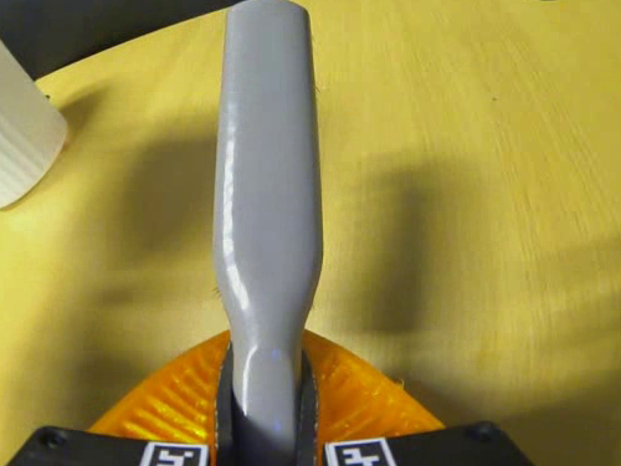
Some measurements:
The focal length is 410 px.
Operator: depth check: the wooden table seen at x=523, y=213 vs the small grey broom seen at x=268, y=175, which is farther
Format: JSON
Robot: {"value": "wooden table"}
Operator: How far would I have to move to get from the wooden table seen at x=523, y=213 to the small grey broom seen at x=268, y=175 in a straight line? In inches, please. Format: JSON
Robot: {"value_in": 6.0}
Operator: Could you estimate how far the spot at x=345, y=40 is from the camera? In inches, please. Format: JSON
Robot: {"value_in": 12.5}
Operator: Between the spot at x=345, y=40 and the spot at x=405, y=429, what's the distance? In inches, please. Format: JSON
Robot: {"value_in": 13.1}
